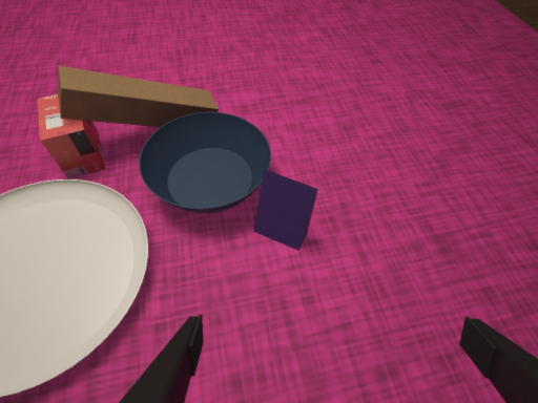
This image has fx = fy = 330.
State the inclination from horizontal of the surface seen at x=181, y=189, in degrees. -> about 0°
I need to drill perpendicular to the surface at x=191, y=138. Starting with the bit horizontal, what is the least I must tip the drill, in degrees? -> about 30°
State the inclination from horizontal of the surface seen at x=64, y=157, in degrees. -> about 90°
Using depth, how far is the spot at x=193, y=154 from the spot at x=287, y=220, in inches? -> about 6 in
